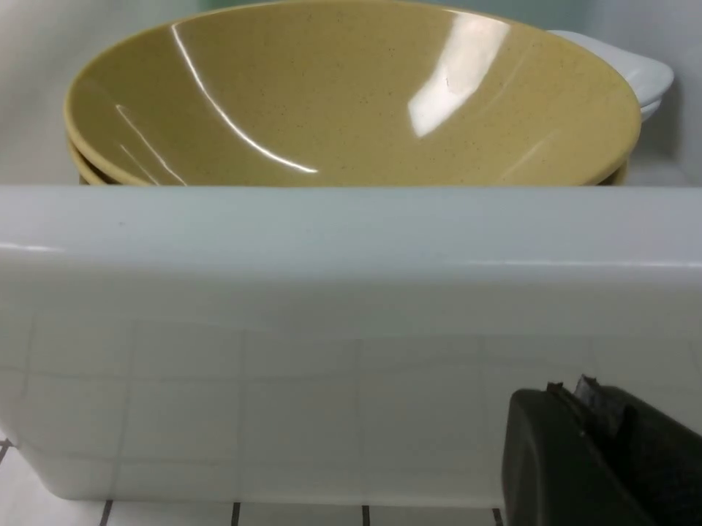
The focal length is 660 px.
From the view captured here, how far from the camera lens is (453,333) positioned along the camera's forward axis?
0.436 feet

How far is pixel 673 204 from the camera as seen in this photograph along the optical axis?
0.14m

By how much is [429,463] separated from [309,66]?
0.22m

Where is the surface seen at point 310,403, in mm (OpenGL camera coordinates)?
(-12, -42, -196)

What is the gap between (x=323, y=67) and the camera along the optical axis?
35.0cm

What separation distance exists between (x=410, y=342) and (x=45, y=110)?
0.609 feet

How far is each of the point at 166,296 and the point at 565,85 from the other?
0.23 metres

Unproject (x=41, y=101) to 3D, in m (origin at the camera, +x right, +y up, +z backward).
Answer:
(-0.125, 0.065, -0.262)

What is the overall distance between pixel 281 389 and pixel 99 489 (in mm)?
105

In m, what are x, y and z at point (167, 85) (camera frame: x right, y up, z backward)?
(-0.084, 0.082, -0.302)

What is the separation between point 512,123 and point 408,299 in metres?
0.21

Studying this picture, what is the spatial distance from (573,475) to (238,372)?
0.11 meters

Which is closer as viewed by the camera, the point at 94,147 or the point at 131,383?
the point at 131,383

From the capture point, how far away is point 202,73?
32.1 cm

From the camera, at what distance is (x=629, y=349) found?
17.0 cm

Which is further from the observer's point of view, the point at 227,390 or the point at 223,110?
the point at 223,110

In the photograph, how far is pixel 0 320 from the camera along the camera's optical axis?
0.564ft

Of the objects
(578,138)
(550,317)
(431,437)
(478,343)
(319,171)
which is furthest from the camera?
(319,171)

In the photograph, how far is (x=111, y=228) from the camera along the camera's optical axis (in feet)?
0.44

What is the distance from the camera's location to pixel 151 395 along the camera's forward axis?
196 mm

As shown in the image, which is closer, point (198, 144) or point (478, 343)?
point (478, 343)

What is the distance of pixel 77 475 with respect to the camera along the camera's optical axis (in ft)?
0.78

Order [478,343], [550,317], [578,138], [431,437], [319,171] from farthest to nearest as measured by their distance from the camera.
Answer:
[319,171] → [578,138] → [431,437] → [478,343] → [550,317]
